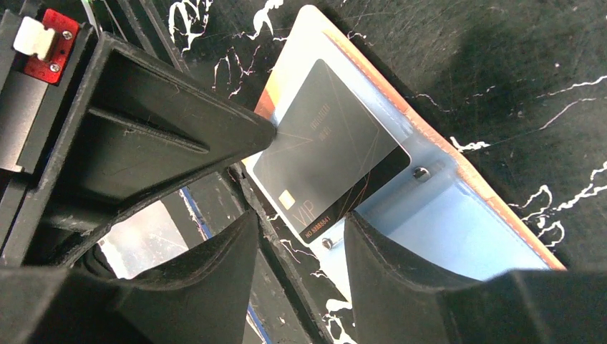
The black credit card has a width of 5.4 centimeters.
Along the camera's viewing axis, the black credit card is 13.9 centimeters out.
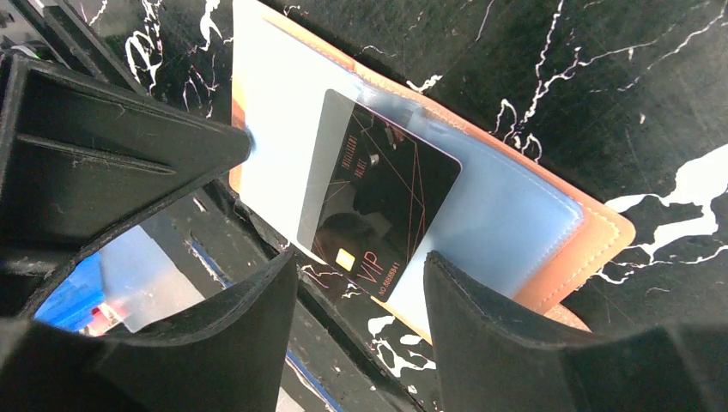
The thin credit card has a width of 5.3 centimeters.
Along the camera's viewing axis, the thin credit card is 13.4 centimeters out.
